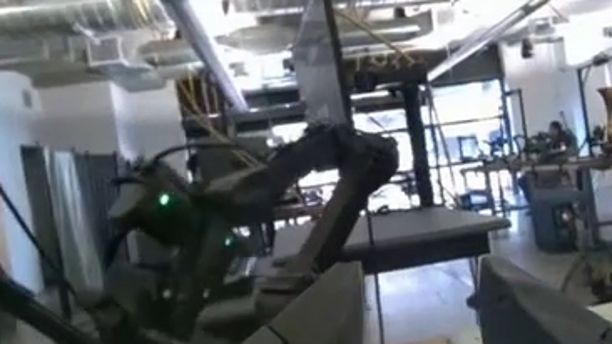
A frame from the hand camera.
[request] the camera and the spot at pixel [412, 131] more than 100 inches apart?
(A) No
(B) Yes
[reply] (A)
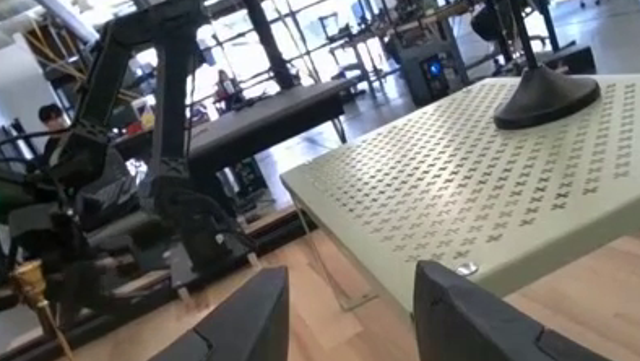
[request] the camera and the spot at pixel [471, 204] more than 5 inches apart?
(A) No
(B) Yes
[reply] (B)
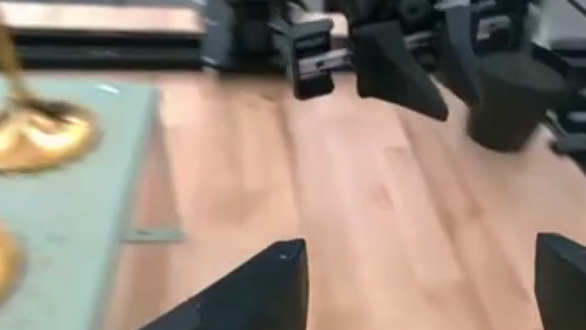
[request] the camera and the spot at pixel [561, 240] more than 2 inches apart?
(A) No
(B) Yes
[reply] (B)
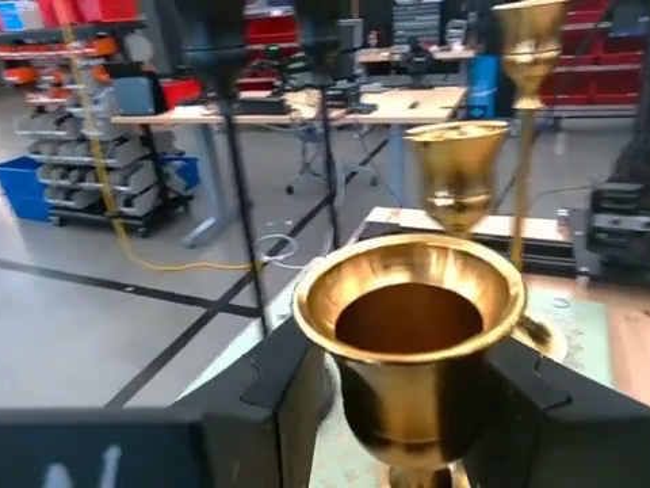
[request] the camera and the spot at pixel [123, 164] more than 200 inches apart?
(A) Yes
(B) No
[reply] (B)
